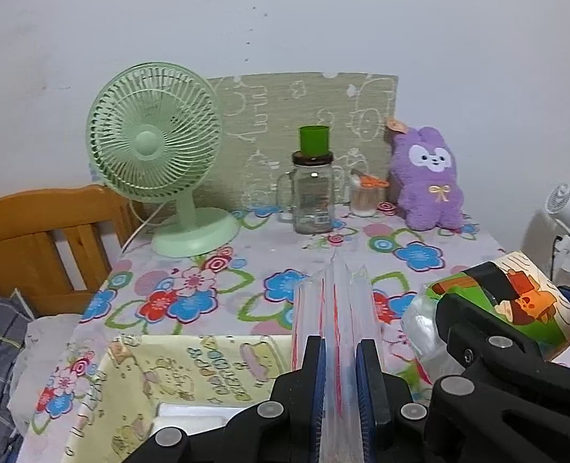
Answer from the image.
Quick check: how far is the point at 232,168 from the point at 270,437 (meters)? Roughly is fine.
approx. 0.65 m
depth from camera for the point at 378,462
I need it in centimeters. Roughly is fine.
approx. 5 cm
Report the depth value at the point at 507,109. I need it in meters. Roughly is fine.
approx. 0.61 m
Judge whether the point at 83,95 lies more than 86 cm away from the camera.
no
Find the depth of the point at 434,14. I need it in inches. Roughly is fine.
approx. 21 in
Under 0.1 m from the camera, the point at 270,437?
yes
